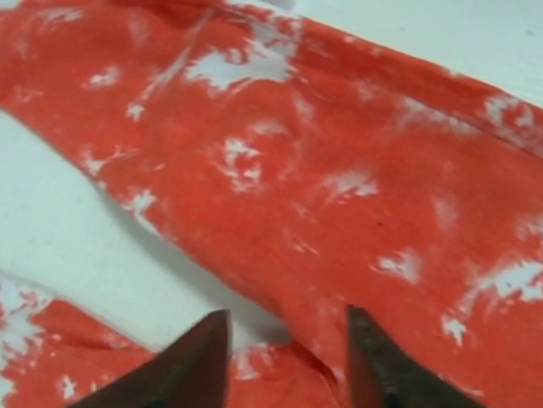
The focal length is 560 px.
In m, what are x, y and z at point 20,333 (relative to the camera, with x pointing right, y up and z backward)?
(-0.155, -0.080, -0.350)

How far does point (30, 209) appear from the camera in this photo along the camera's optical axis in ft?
1.329

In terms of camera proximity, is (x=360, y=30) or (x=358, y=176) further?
(x=360, y=30)

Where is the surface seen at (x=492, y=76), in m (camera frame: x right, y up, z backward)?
(0.144, 0.083, -0.363)

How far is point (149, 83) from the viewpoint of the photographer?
1.383 ft

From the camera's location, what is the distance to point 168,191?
1.102 feet

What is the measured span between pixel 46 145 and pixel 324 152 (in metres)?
0.214

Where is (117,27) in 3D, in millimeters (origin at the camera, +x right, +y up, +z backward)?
(-117, 134, -448)

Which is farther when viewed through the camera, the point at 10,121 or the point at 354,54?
the point at 10,121

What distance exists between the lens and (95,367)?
0.330 metres

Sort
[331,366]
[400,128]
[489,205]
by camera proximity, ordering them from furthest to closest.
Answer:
[400,128] > [489,205] > [331,366]

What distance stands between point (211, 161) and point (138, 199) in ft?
0.161

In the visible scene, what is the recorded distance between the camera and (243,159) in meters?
0.342

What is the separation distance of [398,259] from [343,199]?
0.050 m

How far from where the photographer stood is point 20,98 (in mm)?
449

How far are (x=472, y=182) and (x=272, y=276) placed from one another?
132 millimetres

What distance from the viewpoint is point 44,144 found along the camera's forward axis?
1.409ft

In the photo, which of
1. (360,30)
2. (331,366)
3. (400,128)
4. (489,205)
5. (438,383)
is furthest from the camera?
(360,30)

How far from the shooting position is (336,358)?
0.867ft

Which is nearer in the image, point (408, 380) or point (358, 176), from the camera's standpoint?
point (408, 380)

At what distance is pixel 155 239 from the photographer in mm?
369

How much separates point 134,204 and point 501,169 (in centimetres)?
21.9

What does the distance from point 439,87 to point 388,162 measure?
58 mm
